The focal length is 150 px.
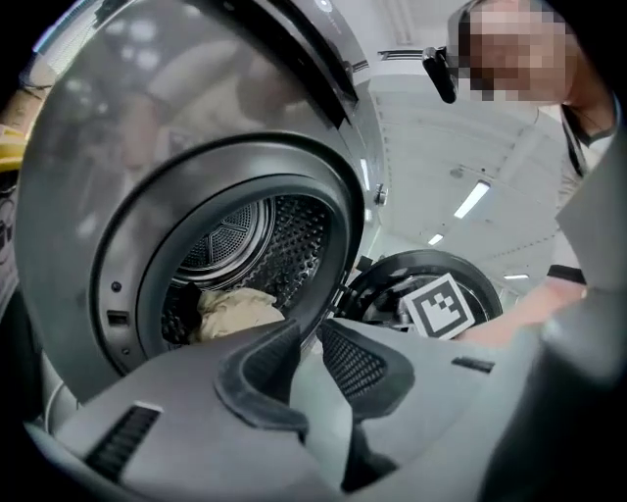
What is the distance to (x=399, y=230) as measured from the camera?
5.46 m

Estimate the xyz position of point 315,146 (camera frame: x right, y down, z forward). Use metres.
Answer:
(0.005, -0.112, 0.147)

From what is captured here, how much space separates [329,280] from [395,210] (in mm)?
4629

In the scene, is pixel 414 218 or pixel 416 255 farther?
pixel 414 218

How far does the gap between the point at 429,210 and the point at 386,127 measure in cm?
243.8

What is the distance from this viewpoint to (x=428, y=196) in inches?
104.59

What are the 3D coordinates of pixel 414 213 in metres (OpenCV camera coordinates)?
(2.898, -0.940, 3.626)

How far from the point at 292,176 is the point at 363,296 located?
1.094 ft

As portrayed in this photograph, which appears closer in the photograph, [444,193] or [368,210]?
[368,210]

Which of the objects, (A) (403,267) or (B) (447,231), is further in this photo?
(B) (447,231)

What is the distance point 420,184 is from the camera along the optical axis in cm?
248.1

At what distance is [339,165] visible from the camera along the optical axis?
0.629 ft

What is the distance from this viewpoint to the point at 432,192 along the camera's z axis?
8.083ft

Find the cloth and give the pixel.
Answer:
[235,308]

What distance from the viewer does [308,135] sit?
0.13 metres

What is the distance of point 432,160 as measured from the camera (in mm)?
1767

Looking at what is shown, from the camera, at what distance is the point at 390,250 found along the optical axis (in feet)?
17.44

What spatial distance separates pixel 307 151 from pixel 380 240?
19.222ft
